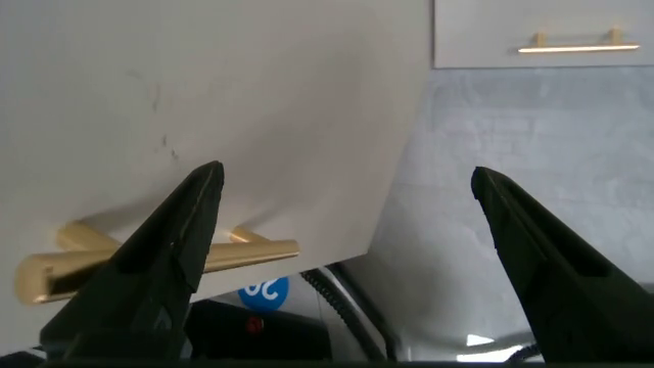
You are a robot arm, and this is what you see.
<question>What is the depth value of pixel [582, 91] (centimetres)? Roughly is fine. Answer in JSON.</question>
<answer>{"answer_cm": 69}</answer>
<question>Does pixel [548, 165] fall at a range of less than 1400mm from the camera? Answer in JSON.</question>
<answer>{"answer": true}</answer>
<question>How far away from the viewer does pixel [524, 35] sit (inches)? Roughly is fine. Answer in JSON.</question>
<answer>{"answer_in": 21}</answer>
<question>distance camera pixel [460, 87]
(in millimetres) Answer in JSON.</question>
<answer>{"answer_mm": 771}</answer>
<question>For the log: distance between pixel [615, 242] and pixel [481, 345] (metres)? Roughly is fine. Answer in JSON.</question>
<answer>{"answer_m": 0.33}</answer>
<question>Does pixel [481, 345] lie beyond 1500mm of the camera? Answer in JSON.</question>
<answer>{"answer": false}</answer>
